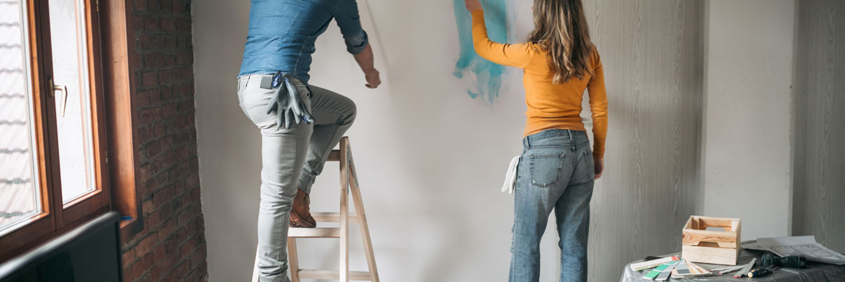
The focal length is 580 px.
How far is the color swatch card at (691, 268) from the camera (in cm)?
184.2
